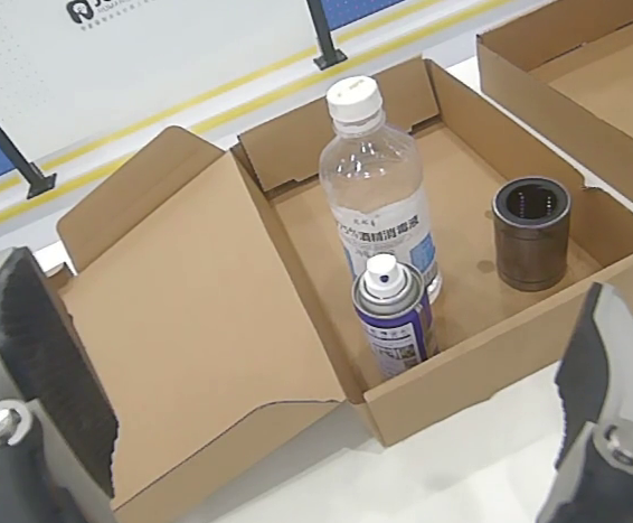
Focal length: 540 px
(1) Tell me the distance between the camera and the surface at x=299, y=25.
Solution: 238.4 centimeters.
(2) Let me know the depth of the small blue spray can at x=394, y=315. Don't guess: give "NOT_FOUND" if it isn't shown.
Solution: 30.5 centimeters.
(3) How much distance separates the camera from the surface at x=53, y=167?
Solution: 247.3 centimeters.
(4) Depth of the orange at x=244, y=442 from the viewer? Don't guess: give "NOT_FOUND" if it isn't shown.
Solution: NOT_FOUND
